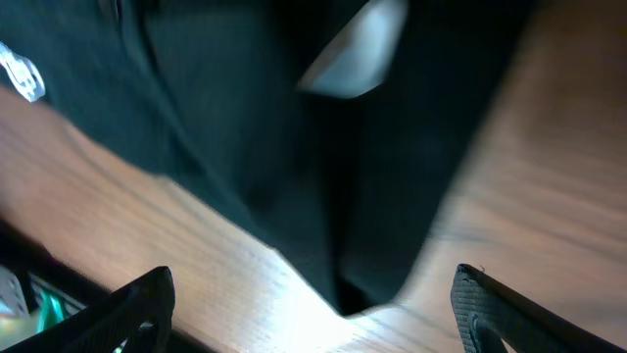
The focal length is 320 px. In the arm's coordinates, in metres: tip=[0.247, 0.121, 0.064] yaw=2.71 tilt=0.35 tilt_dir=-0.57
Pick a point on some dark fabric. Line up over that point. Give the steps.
Dark fabric: pixel (323, 170)
Going straight down, the gripper lands at: (362, 192)
Offset right in the picture: about -0.018 m
Offset up in the picture: about 0.011 m
Picture right, in the arm's axes = (cos(yaw), sin(yaw)) = (cos(2.71), sin(2.71)) = (-0.908, 0.418)
Picture up, in the arm's axes = (-sin(yaw), cos(yaw)) = (-0.418, -0.908)
Move = offset right * picture right + offset up * picture up = -0.018 * (-0.908, 0.418) + 0.011 * (-0.418, -0.908) = (0.012, -0.018) m
Goal = tip + move = (0.247, 0.121) + (0.012, -0.018) = (0.259, 0.103) m
Distance to move = sqrt(0.012^2 + (-0.018)^2) = 0.022 m
Already lined up (within 0.02 m)? 0.022 >= 0.02, so no
